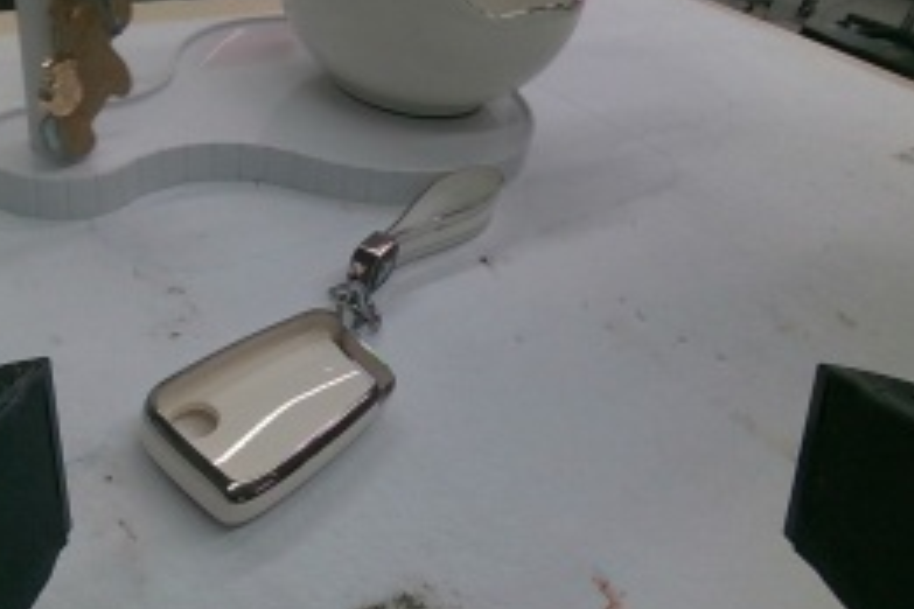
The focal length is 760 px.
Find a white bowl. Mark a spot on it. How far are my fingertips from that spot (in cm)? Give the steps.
Where the fingertips would meet: pixel (415, 400), depth ≈ 11.4 cm
White bowl: pixel (435, 12), depth ≈ 28.4 cm
Ahead = object depth - fingertip depth = 28.4 - 11.4 = 17.0 cm
Right of the fingertips ≈ 2.2 cm
Down from the fingertips ≈ -13.4 cm
Distance = sqrt(ahead^2 + right^2 + down^2) = sqrt(17.0^2 + 2.2^2 + (-13.4)^2) = 21.8 cm
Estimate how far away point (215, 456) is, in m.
0.181
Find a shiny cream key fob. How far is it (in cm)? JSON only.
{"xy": [260, 411], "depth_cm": 19.6}
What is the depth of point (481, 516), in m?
0.196
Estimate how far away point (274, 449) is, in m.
0.186
